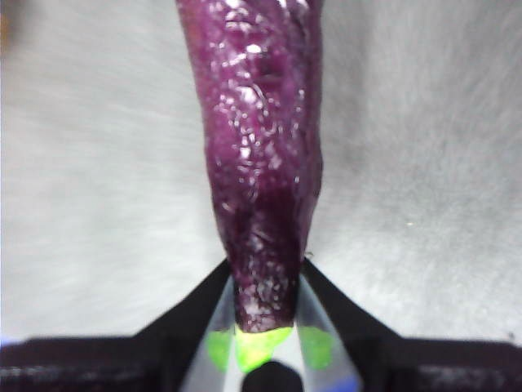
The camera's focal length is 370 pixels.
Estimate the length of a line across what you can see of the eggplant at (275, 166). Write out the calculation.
Physical size ≈ 3.4 cm
Edges: (206, 166), (321, 166)
Apparent size = 321 - 206 = 115 px
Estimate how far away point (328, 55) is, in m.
0.147
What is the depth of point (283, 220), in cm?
10.4
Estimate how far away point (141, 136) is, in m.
0.164
